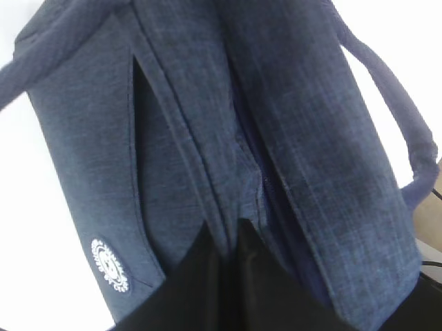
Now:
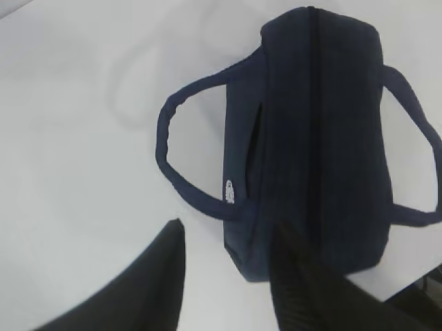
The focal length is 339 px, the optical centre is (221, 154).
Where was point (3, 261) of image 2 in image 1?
out of view
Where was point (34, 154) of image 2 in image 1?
out of view
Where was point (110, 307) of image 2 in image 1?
on the gripper
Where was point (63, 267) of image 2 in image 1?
out of view
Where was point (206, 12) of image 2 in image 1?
out of view
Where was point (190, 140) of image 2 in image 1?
out of view
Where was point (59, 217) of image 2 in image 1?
out of view
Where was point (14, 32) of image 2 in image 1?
out of view
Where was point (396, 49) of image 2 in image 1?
out of view
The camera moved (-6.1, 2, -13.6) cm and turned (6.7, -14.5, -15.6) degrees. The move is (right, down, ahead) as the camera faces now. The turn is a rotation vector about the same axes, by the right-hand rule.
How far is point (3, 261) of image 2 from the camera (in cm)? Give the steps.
In image 1: out of view, so can't triangulate
Estimated depth ≈ 41.1 cm
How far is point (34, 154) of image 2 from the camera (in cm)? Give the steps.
In image 1: out of view, so can't triangulate
Estimated depth ≈ 42.7 cm
